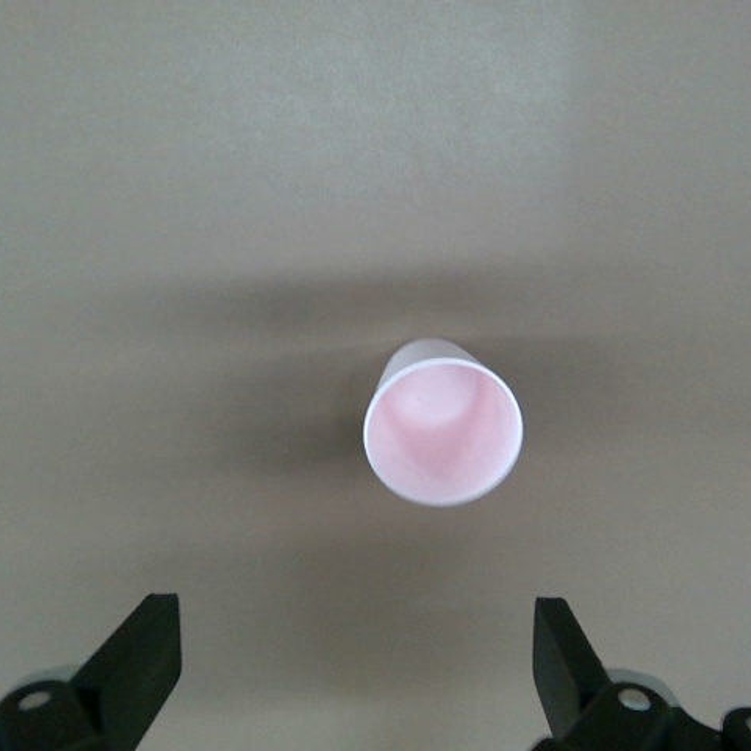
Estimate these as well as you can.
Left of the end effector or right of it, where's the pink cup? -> Easy: right.
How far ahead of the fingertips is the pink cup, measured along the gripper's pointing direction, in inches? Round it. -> Looks like 8 in.
